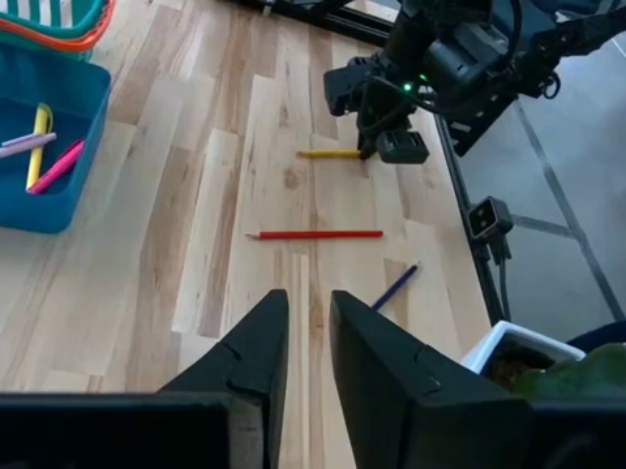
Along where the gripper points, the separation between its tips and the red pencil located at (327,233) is 14.7 inches.
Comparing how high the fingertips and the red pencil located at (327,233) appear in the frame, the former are lower.
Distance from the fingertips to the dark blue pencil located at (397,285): 15.8 inches.
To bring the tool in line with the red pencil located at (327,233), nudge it right.
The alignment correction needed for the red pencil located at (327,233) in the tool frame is 1.9 inches to the right and 4.3 inches down.
